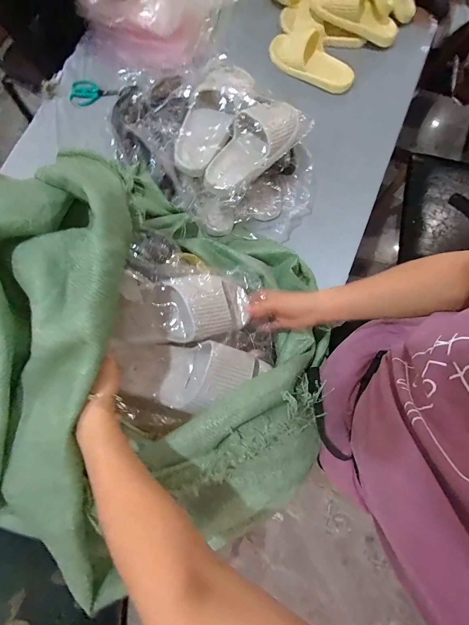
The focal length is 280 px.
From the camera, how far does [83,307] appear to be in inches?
11.90

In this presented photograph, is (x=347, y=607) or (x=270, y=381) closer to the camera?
(x=270, y=381)

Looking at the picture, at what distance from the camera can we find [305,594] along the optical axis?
1207 mm

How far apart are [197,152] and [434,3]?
1.05 meters

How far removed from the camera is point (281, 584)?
3.932 ft

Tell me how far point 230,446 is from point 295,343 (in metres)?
0.22

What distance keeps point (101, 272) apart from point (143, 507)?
241 mm

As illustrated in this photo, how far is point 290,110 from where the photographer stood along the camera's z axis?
23.93 inches

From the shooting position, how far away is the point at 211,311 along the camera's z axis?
451 mm

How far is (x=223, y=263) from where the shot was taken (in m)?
0.61

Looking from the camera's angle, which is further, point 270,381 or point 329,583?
point 329,583

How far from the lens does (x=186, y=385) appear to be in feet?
1.50

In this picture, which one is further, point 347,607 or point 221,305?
point 347,607

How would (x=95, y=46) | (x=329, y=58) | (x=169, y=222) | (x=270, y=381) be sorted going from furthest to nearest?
(x=95, y=46) > (x=329, y=58) > (x=169, y=222) > (x=270, y=381)

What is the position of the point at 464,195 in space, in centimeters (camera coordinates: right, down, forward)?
(83.1, -42.3, 100.5)

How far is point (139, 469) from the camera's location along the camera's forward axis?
28.0 centimetres

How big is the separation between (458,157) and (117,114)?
187.0cm

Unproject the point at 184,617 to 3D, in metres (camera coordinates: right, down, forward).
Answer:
(-0.033, 0.205, 0.186)

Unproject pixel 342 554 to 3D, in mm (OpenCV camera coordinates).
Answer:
(473, 1061, 1216)

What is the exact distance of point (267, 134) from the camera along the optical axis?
1.885 feet

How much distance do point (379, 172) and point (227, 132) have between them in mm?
730

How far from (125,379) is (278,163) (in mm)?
570

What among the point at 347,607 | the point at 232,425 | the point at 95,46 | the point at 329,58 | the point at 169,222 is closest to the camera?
the point at 232,425
